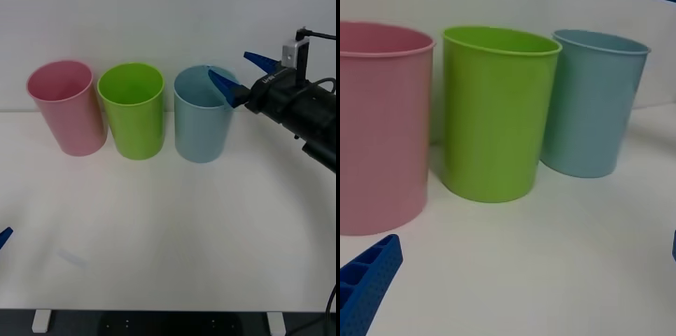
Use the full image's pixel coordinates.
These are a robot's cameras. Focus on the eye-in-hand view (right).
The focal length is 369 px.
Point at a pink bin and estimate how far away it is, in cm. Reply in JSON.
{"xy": [369, 123], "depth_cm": 35.8}
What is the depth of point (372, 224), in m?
0.41
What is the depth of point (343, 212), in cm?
39.2
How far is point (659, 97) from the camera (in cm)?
97.5
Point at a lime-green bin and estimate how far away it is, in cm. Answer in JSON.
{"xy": [496, 109], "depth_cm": 43.8}
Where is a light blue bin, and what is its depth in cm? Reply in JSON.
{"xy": [592, 114], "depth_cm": 54.8}
